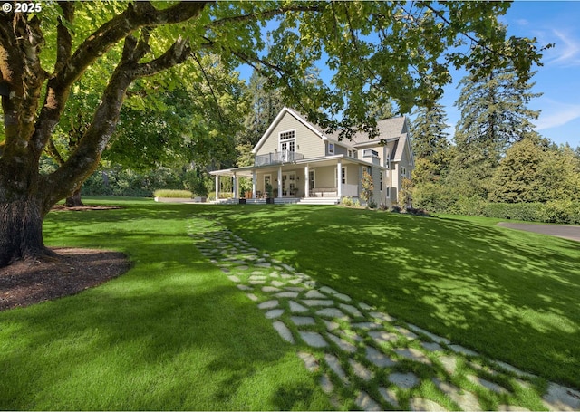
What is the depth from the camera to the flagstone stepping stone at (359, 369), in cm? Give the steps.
Edge pixels: (348, 361), (371, 378)
Physical size across the view ≈ 27.8 cm
Size in the image = √((371 - 348)² + (378 - 361)²) = 29 px
Focal length ≈ 260 px
Distance = focal length · physical size / size in the image = 260 · 27.8 / 29 = 249.2 cm
